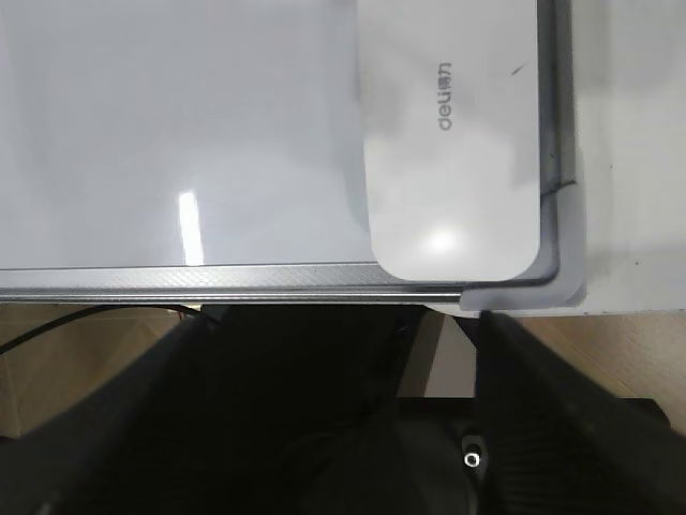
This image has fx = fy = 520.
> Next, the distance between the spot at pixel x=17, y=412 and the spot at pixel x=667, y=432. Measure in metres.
Looks like 1.509 m.
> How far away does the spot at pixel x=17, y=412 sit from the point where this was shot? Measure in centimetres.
About 127.0 cm.
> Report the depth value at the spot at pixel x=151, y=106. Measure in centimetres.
About 25.7 cm.
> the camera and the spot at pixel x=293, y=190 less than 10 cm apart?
no
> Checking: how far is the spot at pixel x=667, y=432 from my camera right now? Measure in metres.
The depth is 0.072 m.
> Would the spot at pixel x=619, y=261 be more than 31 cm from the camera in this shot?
no
